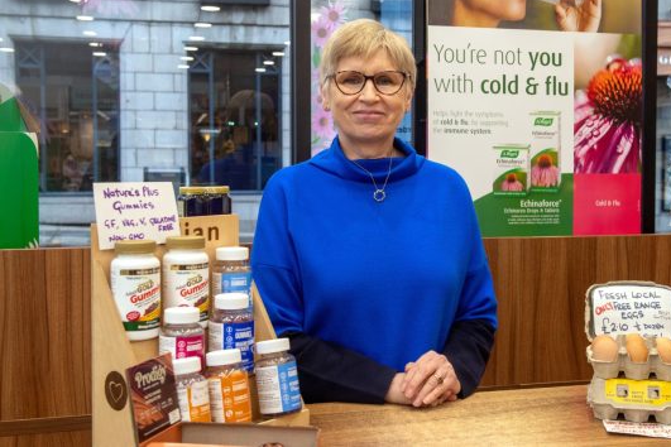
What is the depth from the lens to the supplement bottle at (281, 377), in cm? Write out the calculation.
Edge pixels: (271, 339), (282, 415)
Physical span across the line of sight ≈ 12.4 cm
Span in pixels = √((282 - 271)² + (415 - 339)²) = 77 px
Focal length ≈ 720 px
Depth = focal length × physical span / span in pixels = 720 × 12.4 / 77 = 115.9 cm
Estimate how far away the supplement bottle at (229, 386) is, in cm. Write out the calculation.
Edge pixels: (224, 349), (233, 422)
Physical span across the line of sight ≈ 11.3 cm
Span in pixels = √((233 - 224)² + (422 - 349)²) = 74 px
Depth = focal length × physical span / span in pixels = 720 × 11.3 / 74 = 109.9 cm
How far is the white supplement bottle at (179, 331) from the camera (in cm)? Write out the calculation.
Edge pixels: (180, 306), (180, 358)
Physical span across the line of sight ≈ 7.9 cm
Span in pixels = 358 - 306 = 52 px
Depth = focal length × physical span / span in pixels = 720 × 7.9 / 52 = 109.4 cm
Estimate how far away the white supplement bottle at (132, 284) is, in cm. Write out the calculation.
Edge pixels: (135, 240), (135, 341)
Physical span across the line of sight ≈ 15.3 cm
Span in pixels = 341 - 240 = 101 px
Depth = focal length × physical span / span in pixels = 720 × 15.3 / 101 = 109.1 cm
